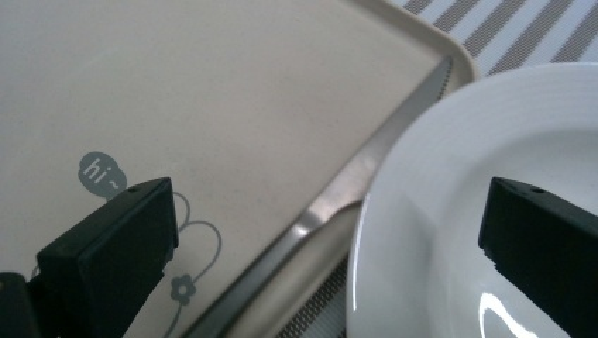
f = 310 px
Input: Guess how far the spot at pixel (443, 34) is from the lens. Answer in millimeters. Digits only.
Output: 172
Input: The spot at pixel (523, 85) and the spot at pixel (443, 34): distance? Answer in millimeters. Digits only.
Output: 58
Input: Could you check if the spot at pixel (370, 193) is closer to the camera than 90 mm?
Output: No
Input: Depth reading at the spot at pixel (171, 173)? Answer in millimeters. Digits only.
Output: 153
Input: Tell me if the spot at pixel (523, 85) is beyond 200 mm from the camera.
Output: No
Input: The spot at pixel (303, 213) — depth? Answer in millimeters. Digits only.
Output: 144
Input: What distance is the spot at pixel (404, 262) from the camera at? Answer in millimeters. Digits only.
Output: 109
